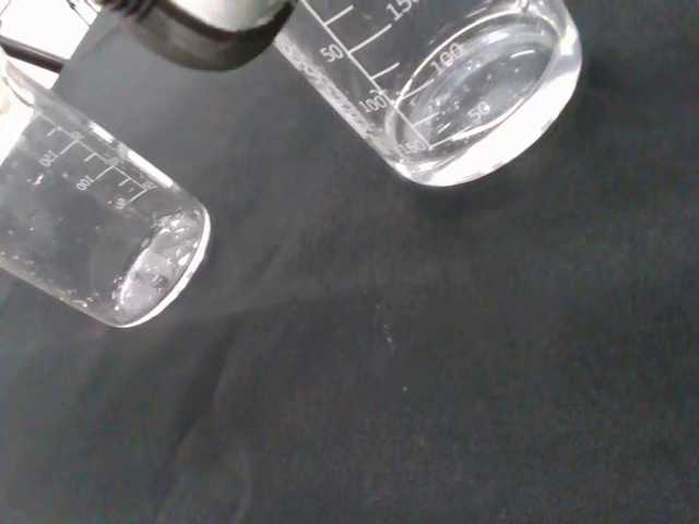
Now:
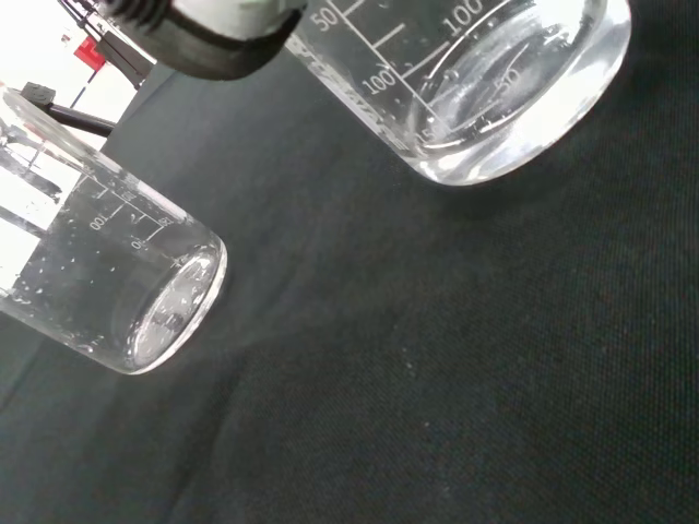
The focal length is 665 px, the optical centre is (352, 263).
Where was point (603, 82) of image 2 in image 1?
[556, 110]
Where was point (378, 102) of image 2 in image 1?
[368, 116]
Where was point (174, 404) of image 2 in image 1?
[168, 358]
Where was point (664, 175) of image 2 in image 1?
[599, 202]
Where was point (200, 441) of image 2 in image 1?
[199, 392]
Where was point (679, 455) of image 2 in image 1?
[595, 422]
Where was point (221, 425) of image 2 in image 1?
[218, 379]
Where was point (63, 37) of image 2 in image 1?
out of view
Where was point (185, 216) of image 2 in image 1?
[171, 184]
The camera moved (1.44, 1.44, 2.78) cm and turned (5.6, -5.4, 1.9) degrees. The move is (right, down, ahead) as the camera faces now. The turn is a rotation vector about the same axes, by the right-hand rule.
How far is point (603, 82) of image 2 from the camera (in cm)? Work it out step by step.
Match in image 1: (556, 110)
Lens distortion: small
With the camera's turn undone = (556, 110) rotated by (-5.6, 5.4, -1.9) degrees = (618, 165)
Parallax in y = 165 - 82 = 83 px
Pixels from centre = 165 - 263 = -98 px
Depth = (focal length × move down - pixels from centre × move ahead) / parallax = (665 × 1.44 - (-98) × 2.78) / 83 = (957.6 - (-272.44)) / 83 = 1230.04 / 83 = 14.8 cm
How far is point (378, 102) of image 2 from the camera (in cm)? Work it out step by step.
Match in image 1: (368, 116)
Lens distortion: small
With the camera's turn undone = (368, 116) rotated by (-5.6, 5.4, -1.9) degrees = (427, 181)
Parallax in y = 181 - 102 = 79 px
Pixels from centre = 181 - 263 = -82 px
Depth = (focal length × move down - pixels from centre × move ahead) / parallax = (665 × 1.44 - (-82) × 2.78) / 79 = (957.6 - (-227.96)) / 79 = 1185.56 / 79 = 15.0 cm
